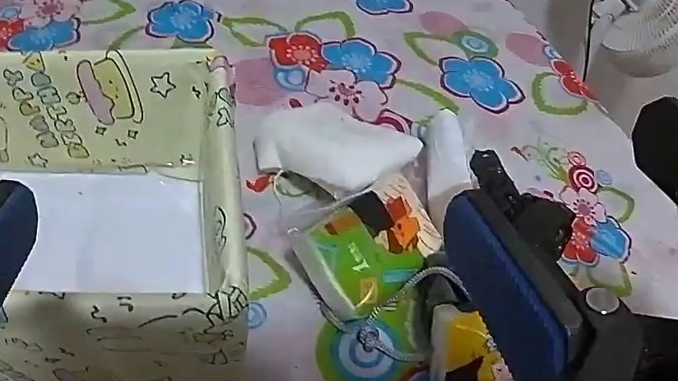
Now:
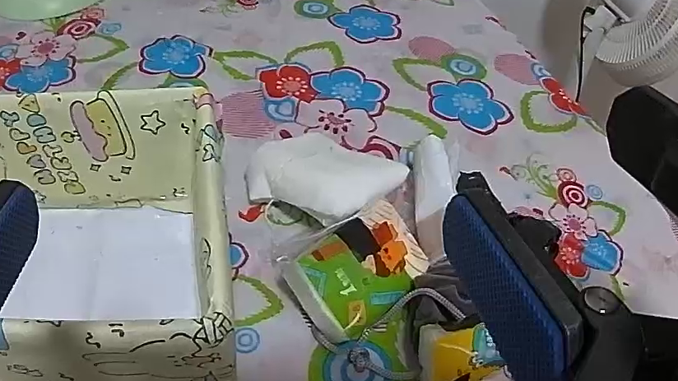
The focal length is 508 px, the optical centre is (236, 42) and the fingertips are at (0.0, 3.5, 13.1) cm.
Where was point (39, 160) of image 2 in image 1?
[42, 122]
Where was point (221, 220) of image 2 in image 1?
[236, 188]
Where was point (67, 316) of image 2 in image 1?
[71, 288]
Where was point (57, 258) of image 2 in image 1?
[58, 225]
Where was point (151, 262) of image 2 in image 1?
[155, 232]
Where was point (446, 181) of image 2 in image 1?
[459, 158]
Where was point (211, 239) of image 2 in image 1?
[226, 208]
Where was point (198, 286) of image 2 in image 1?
[206, 258]
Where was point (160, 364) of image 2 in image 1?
[168, 341]
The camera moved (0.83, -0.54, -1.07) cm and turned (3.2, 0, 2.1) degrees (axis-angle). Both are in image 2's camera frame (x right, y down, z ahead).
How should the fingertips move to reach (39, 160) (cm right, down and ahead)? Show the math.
Same point in image 1: (42, 122)
Lens distortion: too large to triangulate
Depth ~ 29.3 cm
Right of the camera ~ -12.3 cm
Down from the camera ~ 7.4 cm
From the fingertips = (right, down, depth) - fingertips = (-12.3, 7.4, 29.3) - (0.0, 3.5, 13.1) = (-12.3, 3.9, 16.2) cm
Between the fingers? no
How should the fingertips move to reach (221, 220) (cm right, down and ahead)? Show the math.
Same point in image 1: (236, 188)
Lens distortion: small
Corrected for the turn = (236, 188) rotated by (-3.2, 0, -2.1) degrees = (242, 219)
Shift in x = 242 - 221 = 21 px
Pixels from centre = 242 - 236 = 6 px
Depth = (focal length * move right - pixels from centre * move ahead) / shift = (508 * 0.83 - 6 * (-1.07)) / 21 = (421.64 - (-6.42)) / 21 = 428.06 / 21 = 20.4 cm
Right of the camera ~ -0.6 cm
Down from the camera ~ 7.5 cm
From the fingertips = (right, down, depth) - fingertips = (-0.6, 7.5, 20.4) - (0.0, 3.5, 13.1) = (-0.6, 4.0, 7.3) cm
Between the fingers? no
